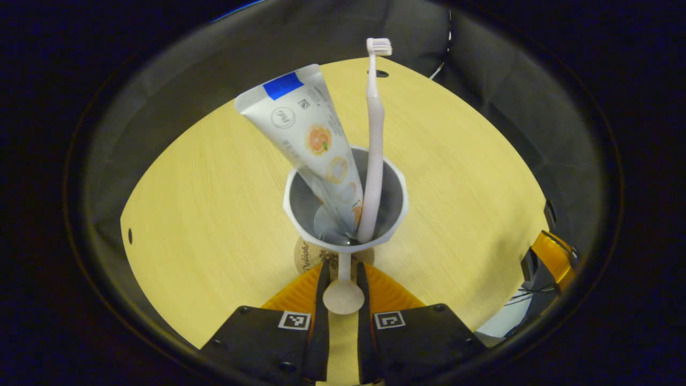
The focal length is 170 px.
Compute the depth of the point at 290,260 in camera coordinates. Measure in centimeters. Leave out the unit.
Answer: 19.6
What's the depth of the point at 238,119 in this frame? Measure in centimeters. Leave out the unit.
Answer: 27.8
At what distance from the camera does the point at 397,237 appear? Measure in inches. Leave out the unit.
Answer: 8.1
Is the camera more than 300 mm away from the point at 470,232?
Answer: no
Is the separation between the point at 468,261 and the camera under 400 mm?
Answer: yes
